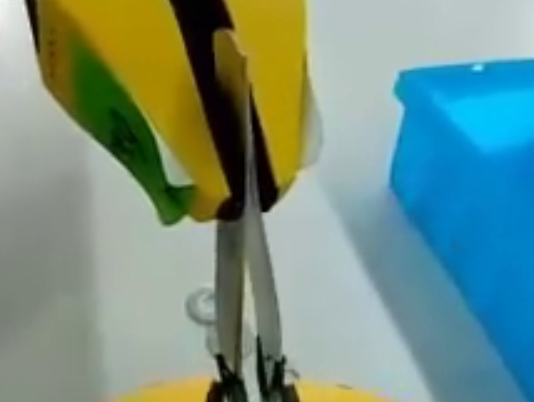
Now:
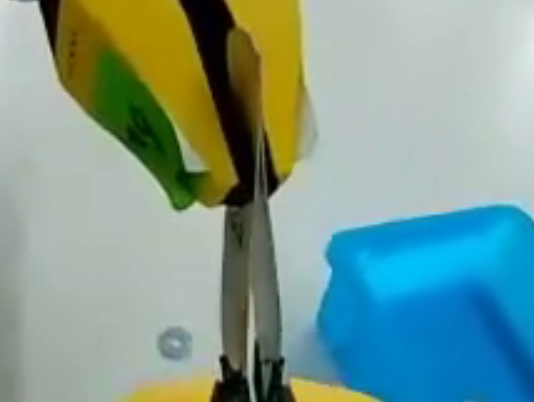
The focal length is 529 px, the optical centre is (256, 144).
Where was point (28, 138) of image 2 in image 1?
hidden
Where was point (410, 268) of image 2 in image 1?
[485, 127]
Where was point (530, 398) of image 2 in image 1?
out of view
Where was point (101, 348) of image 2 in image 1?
[159, 226]
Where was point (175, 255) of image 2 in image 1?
hidden
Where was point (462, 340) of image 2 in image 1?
out of view
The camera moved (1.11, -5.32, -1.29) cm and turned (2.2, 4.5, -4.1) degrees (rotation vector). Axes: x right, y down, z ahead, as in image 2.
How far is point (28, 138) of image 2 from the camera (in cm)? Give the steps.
Same point in image 1: hidden, so can't triangulate
Depth ≈ 32.4 cm
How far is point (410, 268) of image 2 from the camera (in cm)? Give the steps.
Same point in image 1: (485, 127)
Lens distortion: too large to triangulate
Depth ≈ 25.0 cm
